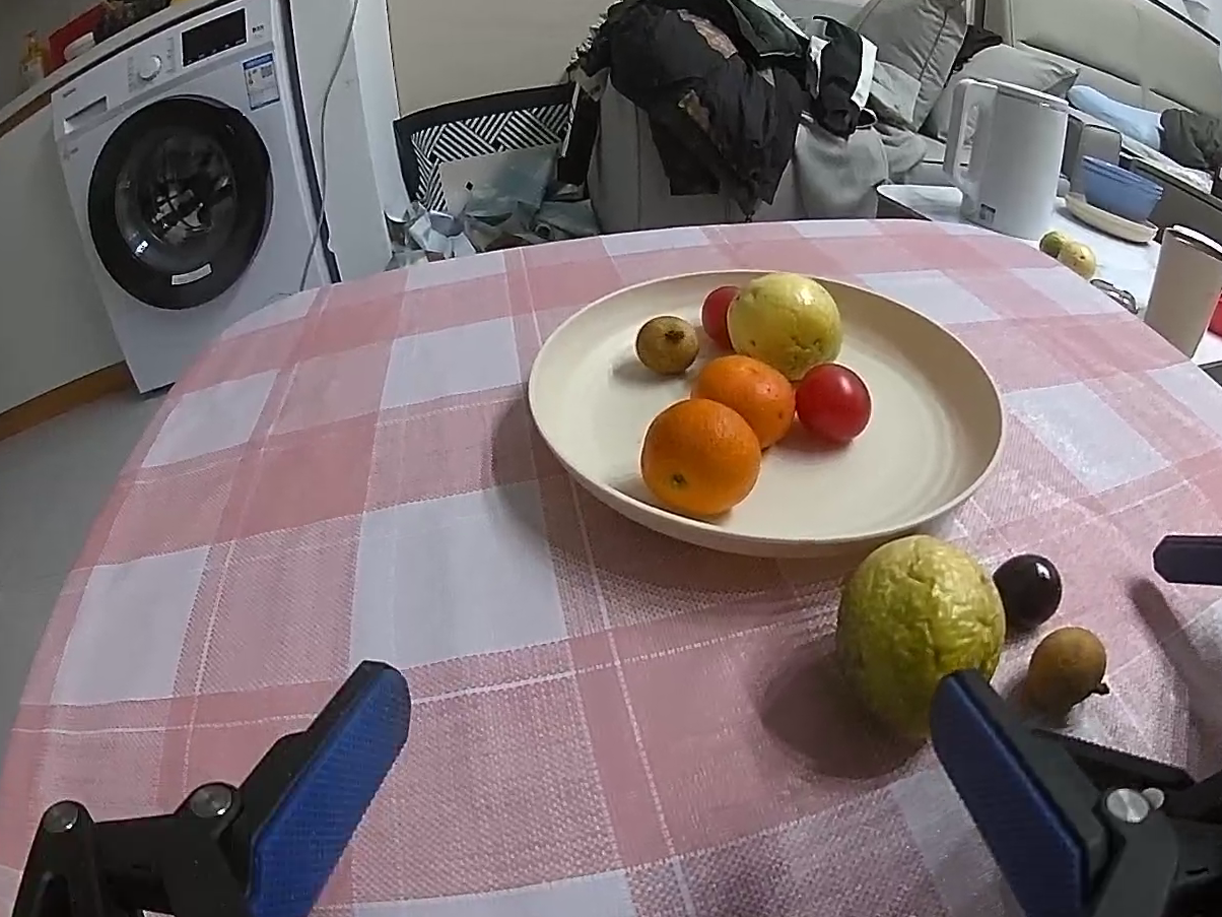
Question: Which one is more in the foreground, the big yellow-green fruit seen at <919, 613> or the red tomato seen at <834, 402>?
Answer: the big yellow-green fruit

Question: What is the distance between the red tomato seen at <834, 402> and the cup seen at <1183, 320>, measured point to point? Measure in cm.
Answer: ~64.8cm

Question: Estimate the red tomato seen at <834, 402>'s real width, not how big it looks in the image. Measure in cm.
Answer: ~3.6cm

